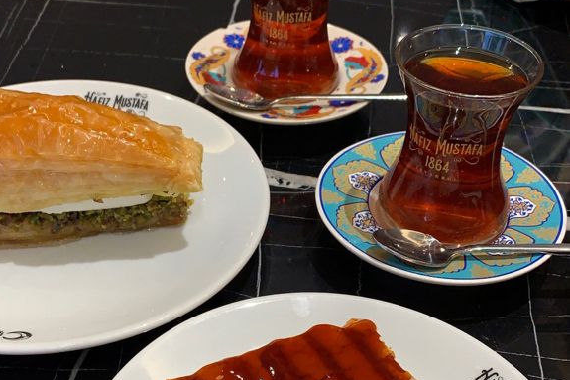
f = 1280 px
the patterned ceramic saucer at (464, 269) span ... 9.9cm
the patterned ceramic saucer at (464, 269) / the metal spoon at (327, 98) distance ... 11.7cm
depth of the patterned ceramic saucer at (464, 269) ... 47.3cm
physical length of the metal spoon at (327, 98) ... 15.8cm
